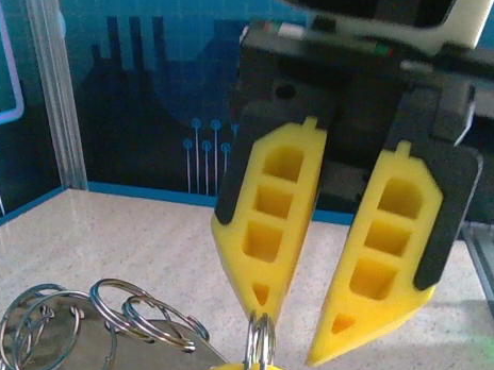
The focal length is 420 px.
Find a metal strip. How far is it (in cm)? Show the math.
Position in the image: (55, 86)
Edges: (43, 87), (70, 82)
Size in the image = sqrt((70 - 43)^2 + (87 - 82)^2) = 27 px
Physical size ≈ 4.9 cm
Depth = focal length * physical size / size in the image = 420 * 4.9 / 27 = 76.2 cm
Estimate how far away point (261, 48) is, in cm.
12.4
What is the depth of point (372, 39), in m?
0.130
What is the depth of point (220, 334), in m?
0.434
